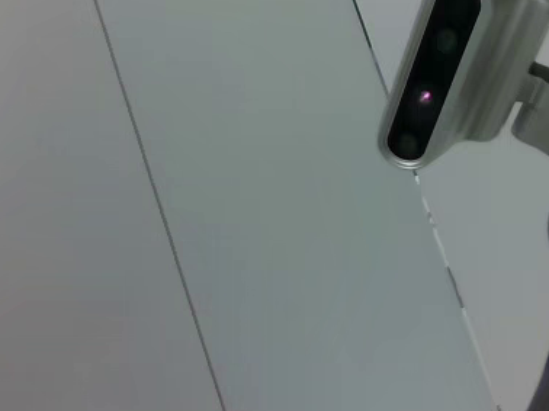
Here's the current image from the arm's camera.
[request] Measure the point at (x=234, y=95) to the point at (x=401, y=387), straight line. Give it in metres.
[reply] approx. 0.250 m
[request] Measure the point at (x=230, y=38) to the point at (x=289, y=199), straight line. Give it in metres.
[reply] approx. 0.128 m
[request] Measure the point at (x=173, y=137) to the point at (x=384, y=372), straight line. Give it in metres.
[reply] approx. 0.235 m
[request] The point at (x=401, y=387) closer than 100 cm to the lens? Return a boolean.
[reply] true
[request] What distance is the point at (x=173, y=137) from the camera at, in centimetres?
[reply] approx. 63.0 cm
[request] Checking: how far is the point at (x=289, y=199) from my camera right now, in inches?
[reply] approx. 25.8 in
